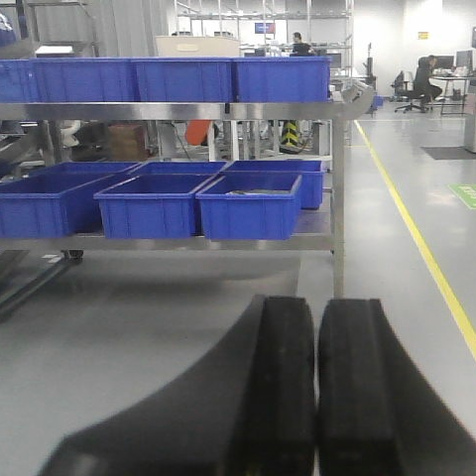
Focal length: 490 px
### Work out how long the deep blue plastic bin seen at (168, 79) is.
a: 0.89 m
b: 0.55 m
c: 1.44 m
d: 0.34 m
d

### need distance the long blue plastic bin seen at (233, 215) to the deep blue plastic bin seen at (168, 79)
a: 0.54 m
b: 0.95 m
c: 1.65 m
a

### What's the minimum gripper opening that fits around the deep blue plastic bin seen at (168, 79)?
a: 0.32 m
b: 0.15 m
b

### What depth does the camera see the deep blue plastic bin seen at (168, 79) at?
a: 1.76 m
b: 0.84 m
a

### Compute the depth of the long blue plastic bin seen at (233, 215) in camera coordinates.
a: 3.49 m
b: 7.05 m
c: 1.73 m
c

